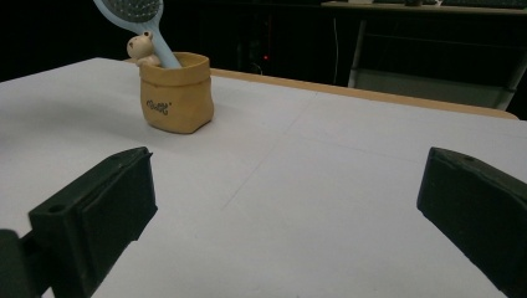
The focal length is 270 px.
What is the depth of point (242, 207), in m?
0.212
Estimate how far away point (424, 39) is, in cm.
141.0
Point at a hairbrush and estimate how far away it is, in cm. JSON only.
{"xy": [134, 15], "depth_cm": 29.0}
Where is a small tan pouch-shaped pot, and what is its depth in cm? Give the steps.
Position in the image: (177, 96)
Edge pixels: (140, 95), (210, 91)
Apparent span = sqrt((210 - 140)^2 + (95 - 91)^2) = 70 px
Real span ≈ 7.8 cm
Depth = focal length * real span / apparent span = 270 * 7.8 / 70 = 30.1 cm
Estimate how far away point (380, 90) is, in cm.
161.0
